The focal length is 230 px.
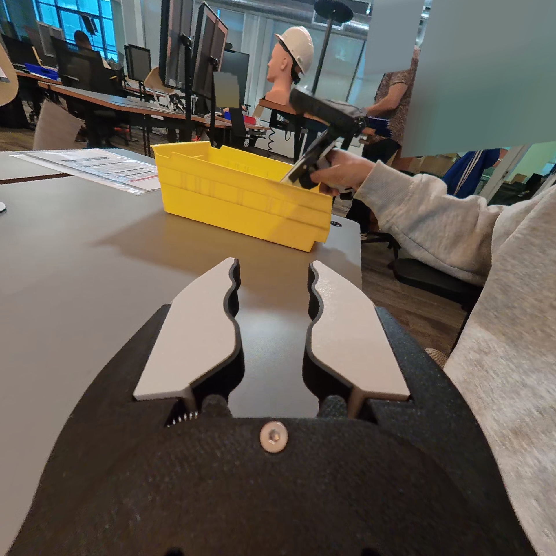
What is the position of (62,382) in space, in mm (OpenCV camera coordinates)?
(-147, 71, 159)

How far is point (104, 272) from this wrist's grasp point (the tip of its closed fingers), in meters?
0.219

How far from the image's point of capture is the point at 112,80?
3.145 meters

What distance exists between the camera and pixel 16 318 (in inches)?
7.46

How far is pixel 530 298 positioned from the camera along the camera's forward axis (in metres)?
0.200

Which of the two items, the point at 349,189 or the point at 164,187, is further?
the point at 349,189

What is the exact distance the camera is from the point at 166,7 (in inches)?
29.70

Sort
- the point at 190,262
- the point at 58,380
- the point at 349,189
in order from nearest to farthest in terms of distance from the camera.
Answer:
the point at 58,380, the point at 190,262, the point at 349,189

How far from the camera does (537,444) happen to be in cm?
15.5

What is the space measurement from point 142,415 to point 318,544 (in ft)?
0.150

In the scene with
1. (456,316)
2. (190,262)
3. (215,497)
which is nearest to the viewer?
(215,497)

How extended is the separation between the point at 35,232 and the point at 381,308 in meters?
0.396

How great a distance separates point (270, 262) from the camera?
352mm

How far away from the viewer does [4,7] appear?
4.637 m

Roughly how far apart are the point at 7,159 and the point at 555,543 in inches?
32.76

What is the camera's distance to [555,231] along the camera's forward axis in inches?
7.85

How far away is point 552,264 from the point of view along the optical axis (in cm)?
19.3

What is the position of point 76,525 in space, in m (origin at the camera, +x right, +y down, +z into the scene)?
(-0.034, 0.041, 0.039)

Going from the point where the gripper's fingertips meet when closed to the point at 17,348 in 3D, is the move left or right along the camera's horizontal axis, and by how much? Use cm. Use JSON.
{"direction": "left", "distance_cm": 18.8}

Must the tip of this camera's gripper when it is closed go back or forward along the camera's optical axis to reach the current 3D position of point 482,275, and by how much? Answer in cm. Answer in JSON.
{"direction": "forward", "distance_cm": 19.9}

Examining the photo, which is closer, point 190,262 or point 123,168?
point 190,262

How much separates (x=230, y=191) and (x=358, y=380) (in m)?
0.349

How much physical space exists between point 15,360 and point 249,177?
305 millimetres

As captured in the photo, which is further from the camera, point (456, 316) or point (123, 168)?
point (456, 316)

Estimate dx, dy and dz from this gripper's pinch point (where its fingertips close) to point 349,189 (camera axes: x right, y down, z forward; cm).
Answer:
(13.6, -15.9, 29.7)

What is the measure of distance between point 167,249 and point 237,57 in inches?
250.98

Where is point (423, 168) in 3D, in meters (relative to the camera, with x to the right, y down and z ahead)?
(2.134, -1.611, 3.428)
